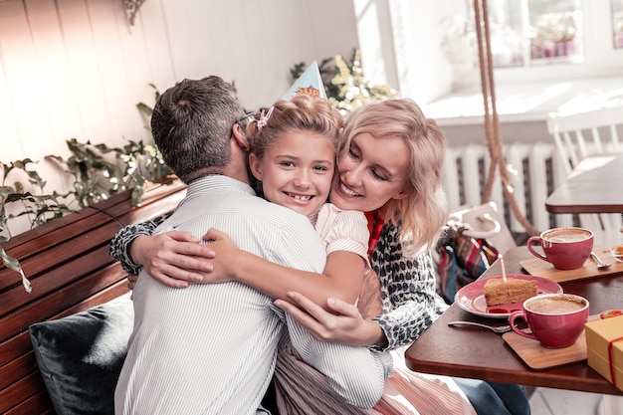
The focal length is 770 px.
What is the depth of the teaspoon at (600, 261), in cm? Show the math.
Opposite edges: (590, 253), (609, 267)
Physical size parallel to the image plane ≈ 5.5 cm
Size in the image = √((609 − 590)² + (267 − 253)²) = 24 px
Depth = focal length × physical size ÷ size in the image = 770 × 5.5 ÷ 24 = 176.5 cm
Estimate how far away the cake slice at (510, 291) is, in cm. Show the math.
Opposite edges: (483, 292), (537, 286)
Physical size parallel to the image plane ≈ 11.6 cm
Size in the image = √((537 − 483)² + (292 − 286)²) = 54 px
Depth = focal length × physical size ÷ size in the image = 770 × 11.6 ÷ 54 = 165.4 cm
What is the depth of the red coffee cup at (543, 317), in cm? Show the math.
Opposite edges: (508, 321), (587, 321)
Physical size parallel to the image plane ≈ 14.3 cm
Size in the image = 587 − 508 = 79 px
Depth = focal length × physical size ÷ size in the image = 770 × 14.3 ÷ 79 = 139.4 cm
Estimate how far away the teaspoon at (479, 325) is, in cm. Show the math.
Opposite edges: (447, 323), (511, 330)
Physical size parallel to the image plane ≈ 13.0 cm
Size in the image = √((511 − 447)² + (330 − 323)²) = 64 px
Depth = focal length × physical size ÷ size in the image = 770 × 13.0 ÷ 64 = 156.4 cm
